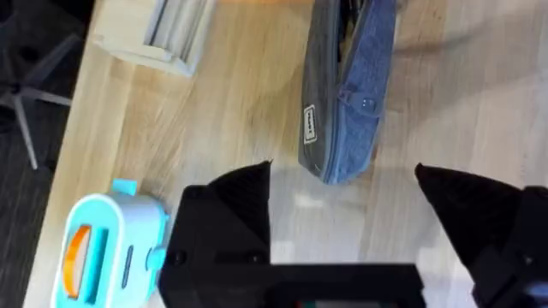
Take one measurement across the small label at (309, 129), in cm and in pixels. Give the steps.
Actual size ≈ 3.8 cm
Edge pixels: (309, 105), (309, 143)
Size in the image = 143 - 105 = 38 px
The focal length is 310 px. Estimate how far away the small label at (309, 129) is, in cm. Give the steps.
Distance from the camera = focal length * actual size / size in the image = 310 * 3.8 / 38 = 31.0 cm
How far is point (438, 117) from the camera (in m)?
0.33
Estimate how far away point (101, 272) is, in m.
0.34
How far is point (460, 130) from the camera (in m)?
0.33
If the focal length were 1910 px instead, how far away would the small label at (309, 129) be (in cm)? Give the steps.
Distance from the camera = focal length * actual size / size in the image = 1910 * 3.8 / 38 = 191.0 cm
